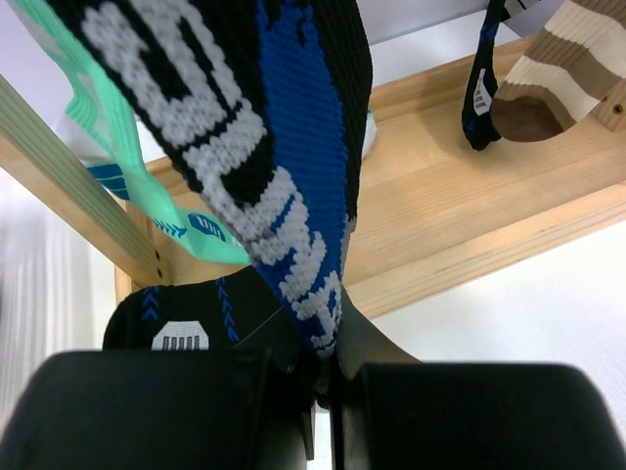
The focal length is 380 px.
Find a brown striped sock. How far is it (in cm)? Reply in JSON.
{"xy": [574, 61], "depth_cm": 29.6}
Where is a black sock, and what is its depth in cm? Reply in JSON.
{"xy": [211, 313], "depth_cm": 26.6}
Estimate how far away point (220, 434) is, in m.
0.03
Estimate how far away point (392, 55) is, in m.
0.55
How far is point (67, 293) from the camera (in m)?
0.40
